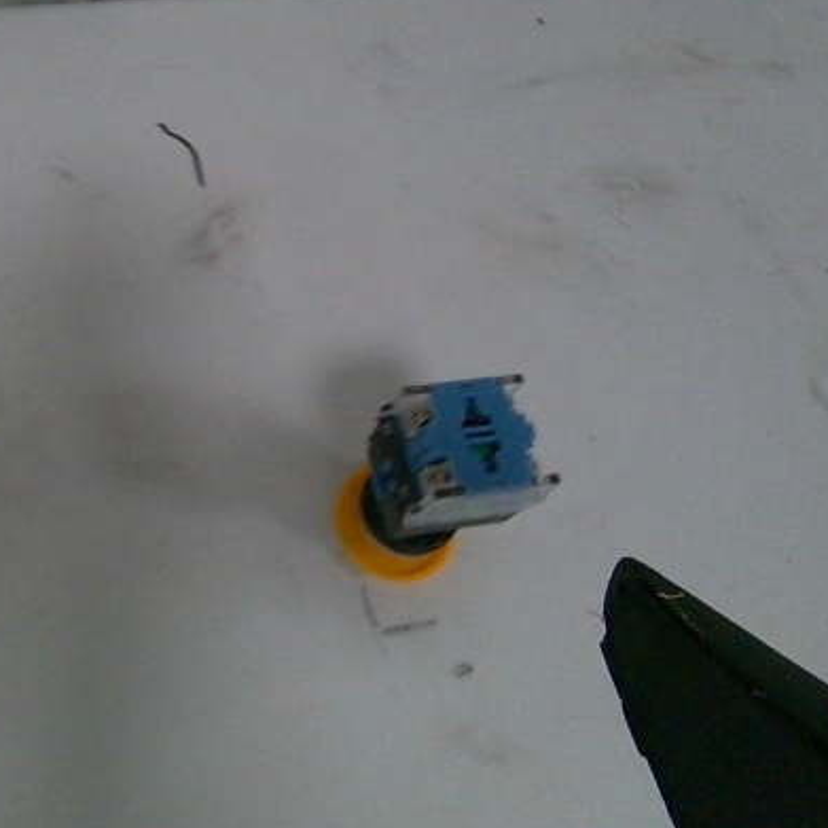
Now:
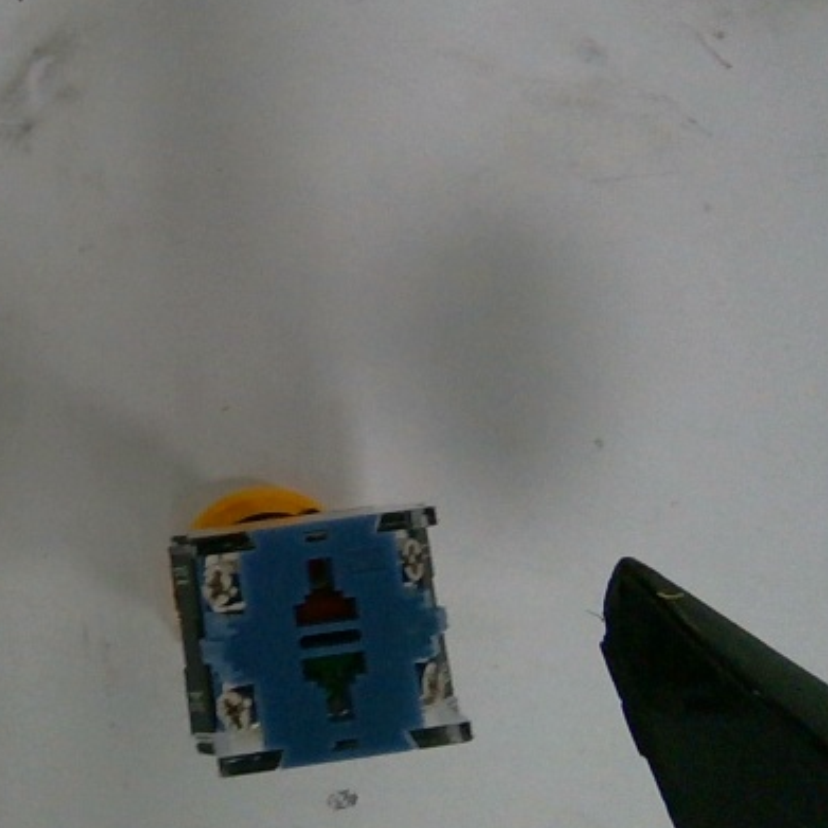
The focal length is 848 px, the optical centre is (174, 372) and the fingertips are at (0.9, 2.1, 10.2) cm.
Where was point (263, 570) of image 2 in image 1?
[442, 402]
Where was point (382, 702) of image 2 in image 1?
[511, 463]
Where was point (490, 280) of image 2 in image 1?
[509, 342]
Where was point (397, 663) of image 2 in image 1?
[515, 446]
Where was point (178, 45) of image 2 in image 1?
[303, 212]
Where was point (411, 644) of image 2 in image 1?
[522, 438]
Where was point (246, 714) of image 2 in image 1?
[441, 474]
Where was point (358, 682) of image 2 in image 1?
[497, 454]
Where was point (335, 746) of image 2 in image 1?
[492, 484]
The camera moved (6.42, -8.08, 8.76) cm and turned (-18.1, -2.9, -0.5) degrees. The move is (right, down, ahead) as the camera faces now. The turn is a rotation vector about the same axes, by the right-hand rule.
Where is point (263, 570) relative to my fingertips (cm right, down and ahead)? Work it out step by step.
Match in image 1: (442, 402)
Lens distortion: small
With the camera's turn undone = (442, 402) rotated by (18.1, 2.9, 0.5) degrees = (503, 128)
Parallax in y = 128 − 570 = -442 px
Pixels from centre = 128 − 372 = -244 px
Depth = (focal length × move down − pixels from centre × move ahead) ÷ parallax = (848 × (-8.08) − (-244) × 8.76) ÷ (-442) = (-6851.84 − (-2137.44)) ÷ (-442) = -4714.4 ÷ (-442) = 10.7 cm
Right of the camera = (x − centre x) × depth ÷ focal length = (263 − 174) × 10.7 ÷ 848 = 1.1 cm
Down from the camera = (y − centre y) × depth ÷ focal length = (570 − 372) × 10.7 ÷ 848 = 2.5 cm
From the fingertips = (right, down, depth) − fingertips = (1.1, 2.5, 10.7) − (0.9, 2.1, 10.2) = (0.2, 0.4, 0.5) cm
Would the fingertips close on that exact spot? yes
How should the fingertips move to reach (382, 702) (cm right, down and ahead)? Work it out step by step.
Match in image 1: (511, 463)
Lens distortion: small
With the camera's turn undone = (511, 463) rotated by (18.1, 2.9, 0.5) degrees = (568, 194)
Parallax in y = 194 − 702 = -508 px
Pixels from centre = 194 − 372 = -178 px
Depth = (focal length × move down − pixels from centre × move ahead) ÷ parallax = (848 × (-8.08) − (-178) × 8.76) ÷ (-508) = (-6851.84 − (-1559.28)) ÷ (-508) = -5292.56 ÷ (-508) = 10.4 cm
Right of the camera = (x − centre x) × depth ÷ focal length = (382 − 174) × 10.4 ÷ 848 = 2.6 cm
Down from the camera = (y − centre y) × depth ÷ focal length = (702 − 372) × 10.4 ÷ 848 = 4.0 cm
From the fingertips = (right, down, depth) − fingertips = (2.6, 4.0, 10.4) − (0.9, 2.1, 10.2) = (1.7, 1.9, 0.2) cm
Would the fingertips close on that exact spot? maybe
